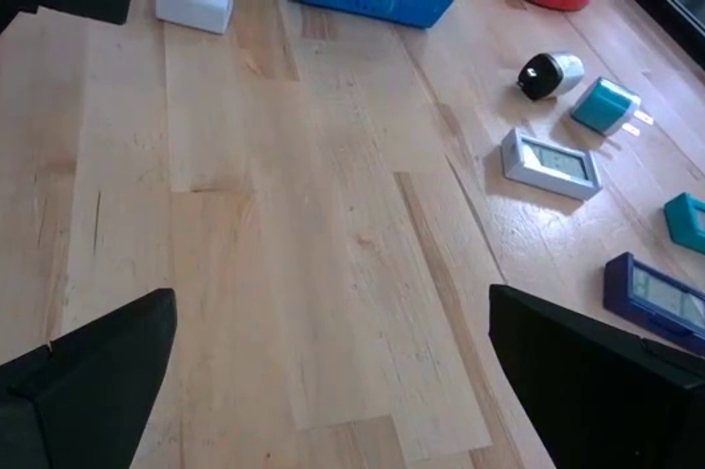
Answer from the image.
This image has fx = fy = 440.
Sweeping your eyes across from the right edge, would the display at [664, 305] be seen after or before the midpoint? before
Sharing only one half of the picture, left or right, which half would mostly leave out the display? left
